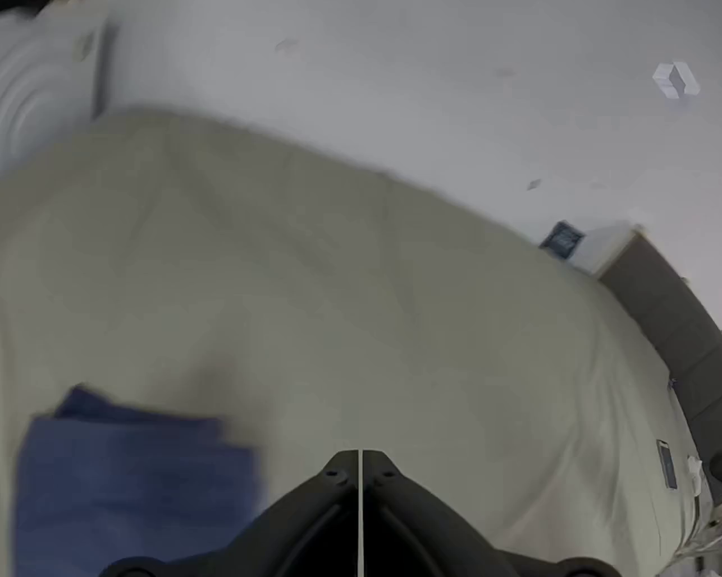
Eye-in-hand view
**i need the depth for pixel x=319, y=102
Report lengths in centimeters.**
approx. 90.6 cm

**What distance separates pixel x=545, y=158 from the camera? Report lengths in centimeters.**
approx. 101.7 cm

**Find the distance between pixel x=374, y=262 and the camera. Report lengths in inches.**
approx. 24.1 in

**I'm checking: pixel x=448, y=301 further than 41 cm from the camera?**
yes

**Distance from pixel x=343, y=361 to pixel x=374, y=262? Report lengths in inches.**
approx. 10.3 in

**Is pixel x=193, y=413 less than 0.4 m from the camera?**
yes

